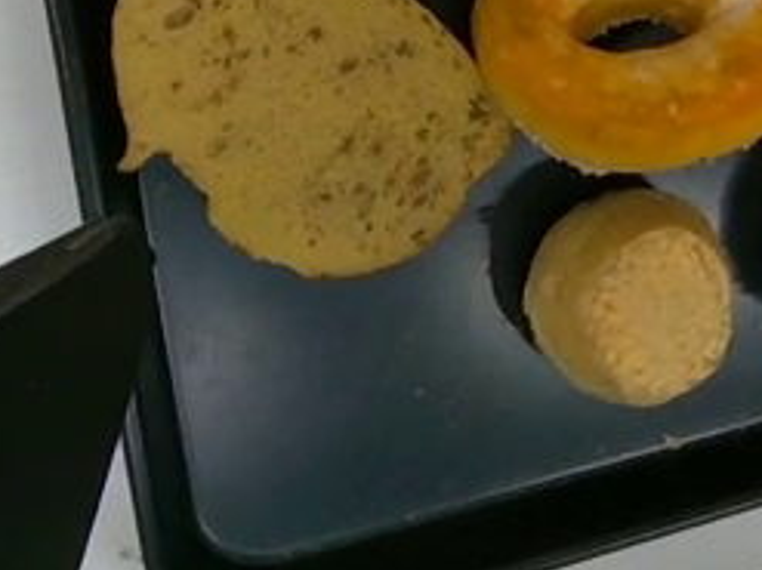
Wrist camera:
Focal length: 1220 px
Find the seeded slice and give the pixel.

(306, 87)

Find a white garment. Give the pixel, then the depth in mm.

not in the image

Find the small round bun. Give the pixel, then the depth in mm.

(633, 297), 352 mm

